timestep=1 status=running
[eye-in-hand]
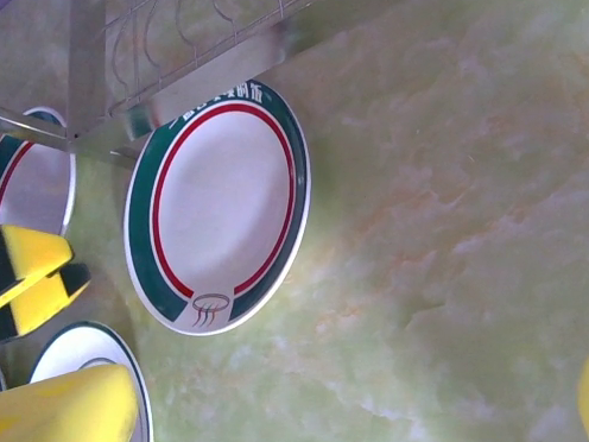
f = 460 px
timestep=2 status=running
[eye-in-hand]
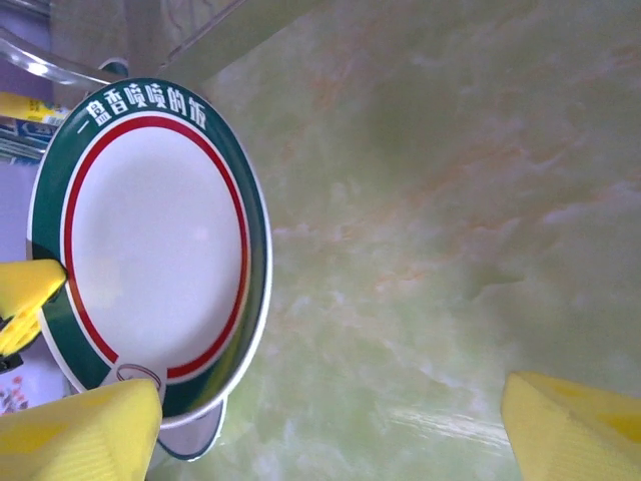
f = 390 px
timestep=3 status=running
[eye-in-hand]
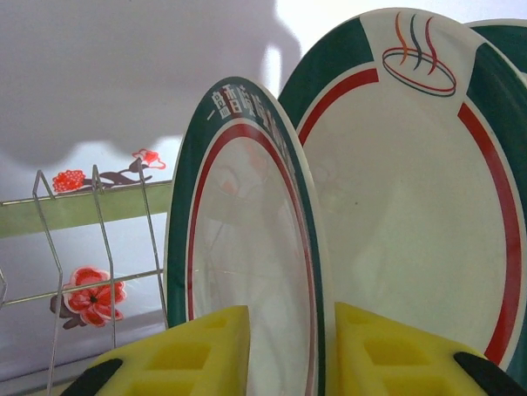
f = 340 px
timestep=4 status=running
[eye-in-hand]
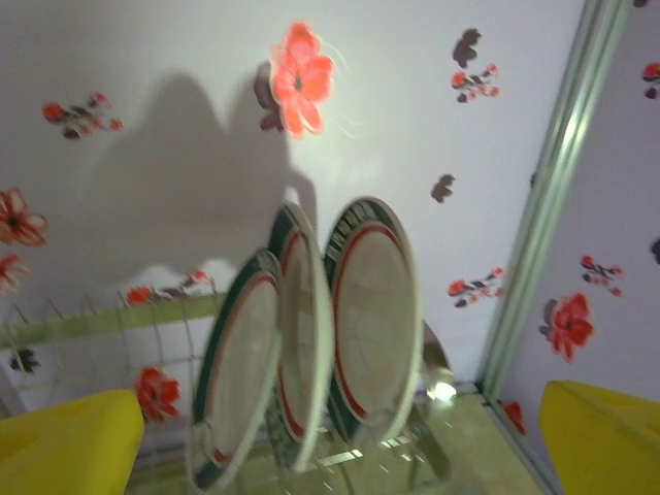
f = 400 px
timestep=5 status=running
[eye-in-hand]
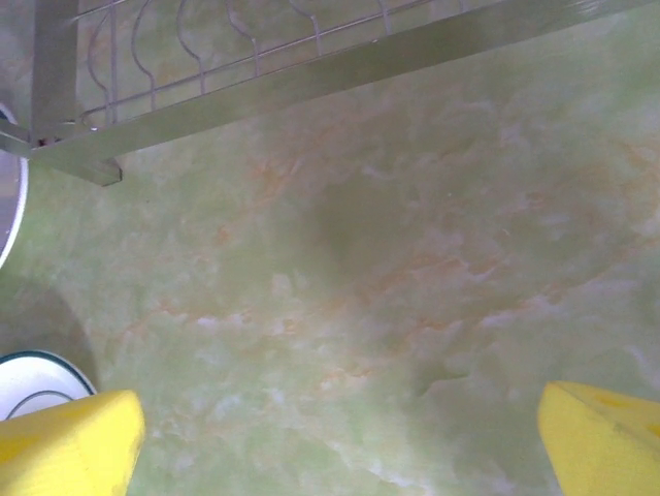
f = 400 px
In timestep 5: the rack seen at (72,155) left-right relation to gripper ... left
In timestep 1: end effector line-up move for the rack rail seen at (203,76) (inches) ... 3.5 left and 1.0 up
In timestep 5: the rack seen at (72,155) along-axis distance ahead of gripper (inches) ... 7.3
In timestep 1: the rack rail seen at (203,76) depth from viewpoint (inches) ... 10.9
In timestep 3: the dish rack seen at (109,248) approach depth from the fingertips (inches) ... 9.9
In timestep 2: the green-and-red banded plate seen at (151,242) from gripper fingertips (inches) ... 6.5
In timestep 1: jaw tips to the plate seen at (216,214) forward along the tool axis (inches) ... 9.1
